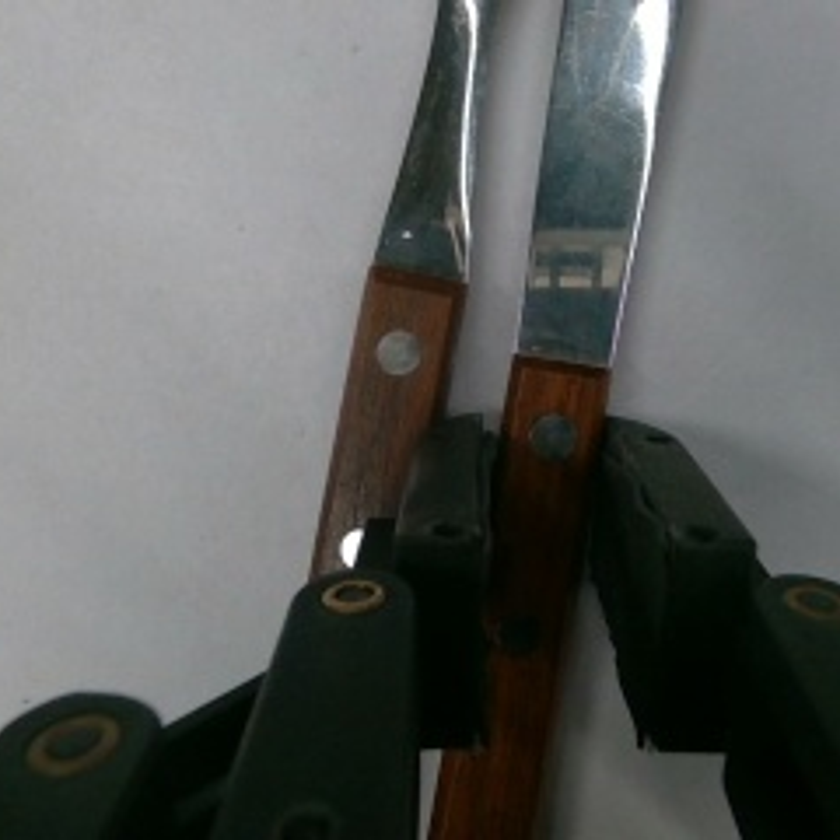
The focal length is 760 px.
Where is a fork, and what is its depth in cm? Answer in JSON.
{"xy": [390, 404], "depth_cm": 10.0}
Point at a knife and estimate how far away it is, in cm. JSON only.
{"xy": [589, 159], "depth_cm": 10.0}
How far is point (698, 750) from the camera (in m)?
0.07
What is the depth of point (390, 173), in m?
0.10
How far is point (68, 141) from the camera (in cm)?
10.6
